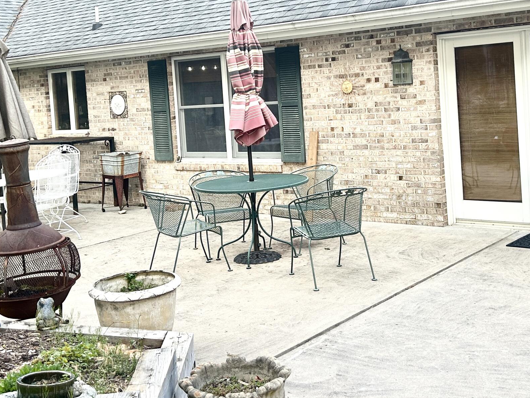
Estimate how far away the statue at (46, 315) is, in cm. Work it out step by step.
Opposite edges: (47, 297), (47, 329)
True size: about 20.6 cm
Size in the image = 329 - 297 = 32 px
Focal length: about 750 px
Distance = focal length * true size / size in the image = 750 * 20.6 / 32 = 482.8 cm
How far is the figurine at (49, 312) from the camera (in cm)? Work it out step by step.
Opposite edges: (48, 297), (48, 329)
True size: about 20.6 cm
Size in the image = 329 - 297 = 32 px
Distance = focal length * true size / size in the image = 750 * 20.6 / 32 = 482.8 cm
